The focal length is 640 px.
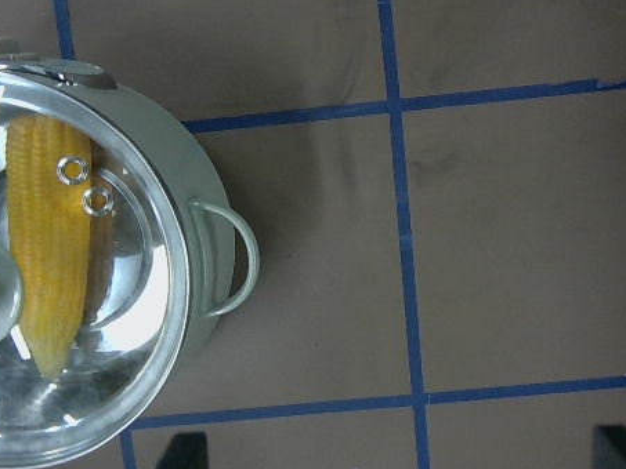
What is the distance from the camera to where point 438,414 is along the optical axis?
52.2cm

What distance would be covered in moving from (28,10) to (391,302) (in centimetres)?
35.9

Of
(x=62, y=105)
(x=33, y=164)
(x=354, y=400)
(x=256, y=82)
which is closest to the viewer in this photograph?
(x=62, y=105)

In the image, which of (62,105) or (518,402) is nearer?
(62,105)

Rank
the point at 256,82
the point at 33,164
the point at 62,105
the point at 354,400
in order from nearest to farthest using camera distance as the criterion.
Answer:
the point at 62,105 → the point at 33,164 → the point at 256,82 → the point at 354,400

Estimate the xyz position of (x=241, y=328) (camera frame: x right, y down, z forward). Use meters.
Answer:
(-0.057, 0.076, 0.523)

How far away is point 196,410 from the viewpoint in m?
0.539

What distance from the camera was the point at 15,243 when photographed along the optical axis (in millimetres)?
429

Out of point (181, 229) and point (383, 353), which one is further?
point (383, 353)

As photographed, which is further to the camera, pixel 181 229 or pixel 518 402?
pixel 518 402

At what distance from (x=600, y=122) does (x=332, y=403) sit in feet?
1.006

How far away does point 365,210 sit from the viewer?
0.497 meters

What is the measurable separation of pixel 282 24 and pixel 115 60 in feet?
0.430

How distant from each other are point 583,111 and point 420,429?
0.285m

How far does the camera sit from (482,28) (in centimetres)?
46.4

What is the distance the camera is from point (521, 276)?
1.627 feet

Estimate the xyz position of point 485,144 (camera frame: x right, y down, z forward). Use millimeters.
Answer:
(132, -69, 479)

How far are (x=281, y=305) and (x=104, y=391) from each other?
149mm

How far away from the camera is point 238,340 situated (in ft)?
1.722

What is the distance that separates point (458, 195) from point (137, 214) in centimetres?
23.6

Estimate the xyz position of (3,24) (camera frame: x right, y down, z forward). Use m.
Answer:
(-0.236, -0.161, 0.494)

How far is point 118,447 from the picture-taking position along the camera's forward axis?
55.1 centimetres

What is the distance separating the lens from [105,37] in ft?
1.606
